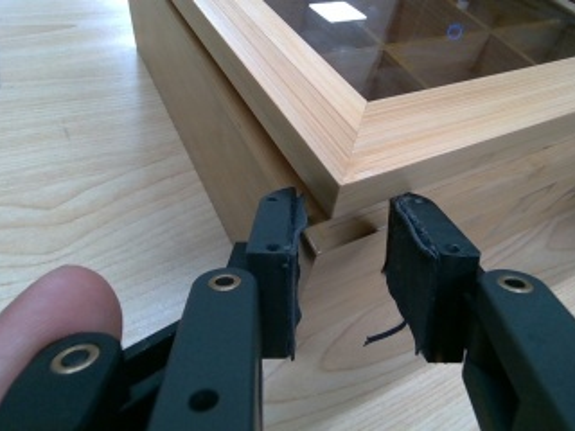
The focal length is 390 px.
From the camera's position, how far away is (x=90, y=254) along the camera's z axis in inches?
6.90

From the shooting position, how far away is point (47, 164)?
20.3 centimetres

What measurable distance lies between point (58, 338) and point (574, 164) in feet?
0.650

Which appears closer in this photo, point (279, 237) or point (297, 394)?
point (279, 237)

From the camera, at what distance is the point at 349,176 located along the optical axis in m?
0.082

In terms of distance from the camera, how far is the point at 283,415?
145 millimetres

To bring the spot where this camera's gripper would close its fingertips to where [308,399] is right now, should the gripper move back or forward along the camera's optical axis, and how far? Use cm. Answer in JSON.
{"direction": "forward", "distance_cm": 3.9}

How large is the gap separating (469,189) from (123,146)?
179 mm

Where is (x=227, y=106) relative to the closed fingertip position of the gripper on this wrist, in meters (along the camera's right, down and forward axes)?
(-0.035, -0.039, 0.021)

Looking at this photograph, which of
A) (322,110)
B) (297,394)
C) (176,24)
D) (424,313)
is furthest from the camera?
(176,24)

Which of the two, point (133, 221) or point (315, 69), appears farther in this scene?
point (133, 221)

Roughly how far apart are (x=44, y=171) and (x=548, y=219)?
278 millimetres

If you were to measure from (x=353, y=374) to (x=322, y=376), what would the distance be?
1.3 centimetres

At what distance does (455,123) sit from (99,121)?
0.200 m

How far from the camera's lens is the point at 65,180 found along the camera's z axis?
0.198m

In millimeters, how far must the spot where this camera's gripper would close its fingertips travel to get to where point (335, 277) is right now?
17

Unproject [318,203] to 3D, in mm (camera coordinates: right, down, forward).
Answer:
(8, -3, 92)

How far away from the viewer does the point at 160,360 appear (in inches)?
2.67

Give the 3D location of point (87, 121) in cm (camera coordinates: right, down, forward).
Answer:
(-11.3, -5.3, 22.5)

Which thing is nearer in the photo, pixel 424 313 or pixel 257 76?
pixel 424 313

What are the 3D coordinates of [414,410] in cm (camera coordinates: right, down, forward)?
(5.0, 7.7, 15.2)

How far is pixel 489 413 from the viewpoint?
0.062 m

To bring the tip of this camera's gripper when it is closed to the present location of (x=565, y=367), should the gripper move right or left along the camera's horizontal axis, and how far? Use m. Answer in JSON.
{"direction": "right", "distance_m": 0.022}

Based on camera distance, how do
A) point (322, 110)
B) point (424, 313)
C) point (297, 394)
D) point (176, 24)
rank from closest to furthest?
point (424, 313) < point (322, 110) < point (297, 394) < point (176, 24)

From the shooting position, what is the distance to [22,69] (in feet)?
0.806

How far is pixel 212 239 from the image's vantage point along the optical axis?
18.8 cm

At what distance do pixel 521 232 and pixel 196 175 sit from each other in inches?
7.22
